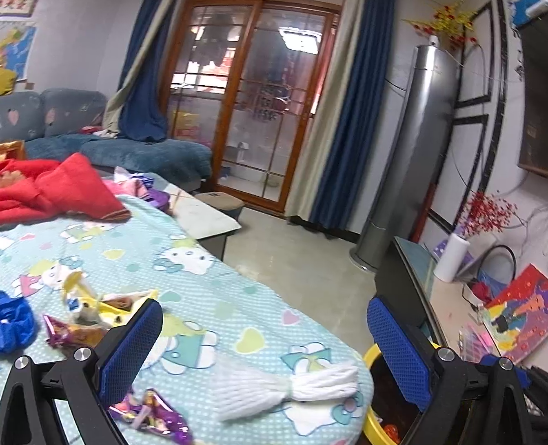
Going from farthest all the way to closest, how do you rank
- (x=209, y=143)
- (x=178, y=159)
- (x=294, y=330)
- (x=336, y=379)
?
1. (x=209, y=143)
2. (x=178, y=159)
3. (x=294, y=330)
4. (x=336, y=379)

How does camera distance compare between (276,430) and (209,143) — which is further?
(209,143)

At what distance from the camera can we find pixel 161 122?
2.178 metres

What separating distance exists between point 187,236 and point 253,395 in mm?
313

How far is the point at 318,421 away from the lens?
0.554ft

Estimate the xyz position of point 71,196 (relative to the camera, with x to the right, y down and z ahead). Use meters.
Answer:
(-0.375, -0.054, 0.355)

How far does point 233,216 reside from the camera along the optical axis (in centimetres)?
167.3

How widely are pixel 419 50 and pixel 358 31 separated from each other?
52.0 cm

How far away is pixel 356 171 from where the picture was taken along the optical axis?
6.288 ft

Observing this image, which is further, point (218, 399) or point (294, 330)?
point (294, 330)

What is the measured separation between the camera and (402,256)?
1.036 metres

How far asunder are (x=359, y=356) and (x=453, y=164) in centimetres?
171.2

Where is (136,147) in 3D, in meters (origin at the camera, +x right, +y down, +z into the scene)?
(-0.970, -0.543, 1.540)

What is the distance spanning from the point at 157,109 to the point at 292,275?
209.1 cm

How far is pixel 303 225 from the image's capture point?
222.4cm

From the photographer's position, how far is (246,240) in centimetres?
172.6

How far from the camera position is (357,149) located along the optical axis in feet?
6.054

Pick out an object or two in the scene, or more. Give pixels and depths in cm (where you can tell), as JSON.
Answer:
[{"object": "red garment", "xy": [29, 194]}, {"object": "pale blue cartoon-print cloth", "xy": [197, 284], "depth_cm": 31.5}, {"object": "white foam net sleeve", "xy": [291, 386]}, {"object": "crumpled blue wrapper", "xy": [7, 327]}]
